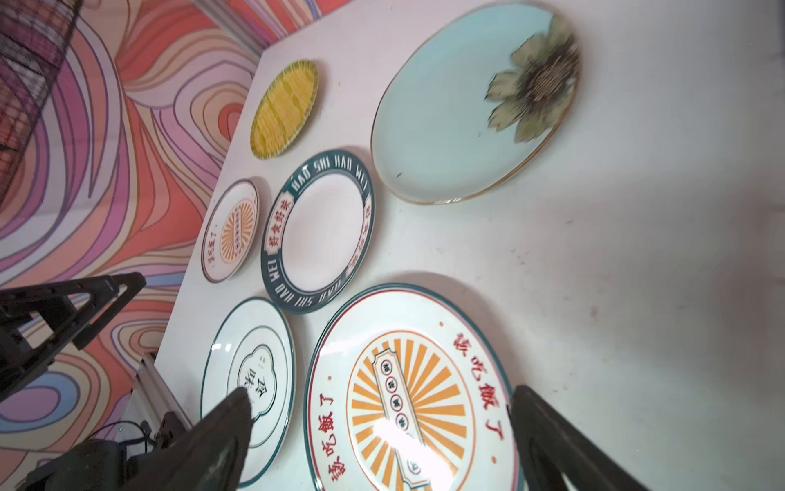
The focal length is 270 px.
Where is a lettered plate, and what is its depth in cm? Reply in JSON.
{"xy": [320, 220], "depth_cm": 37.2}
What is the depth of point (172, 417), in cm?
44.4
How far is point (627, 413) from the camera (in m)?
0.162
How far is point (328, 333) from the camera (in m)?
0.289
